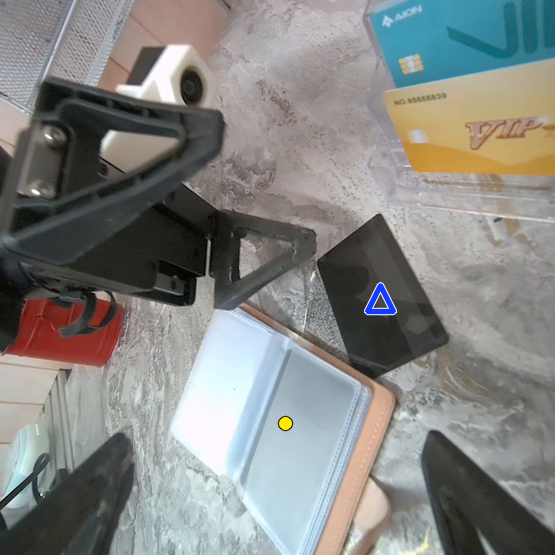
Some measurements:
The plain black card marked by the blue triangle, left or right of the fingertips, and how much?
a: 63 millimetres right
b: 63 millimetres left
a
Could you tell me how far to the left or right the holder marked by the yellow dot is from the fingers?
8 millimetres right.
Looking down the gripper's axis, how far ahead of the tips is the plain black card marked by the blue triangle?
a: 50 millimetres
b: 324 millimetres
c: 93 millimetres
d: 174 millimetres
c
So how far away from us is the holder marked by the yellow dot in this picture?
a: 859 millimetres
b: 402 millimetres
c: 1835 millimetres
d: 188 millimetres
d
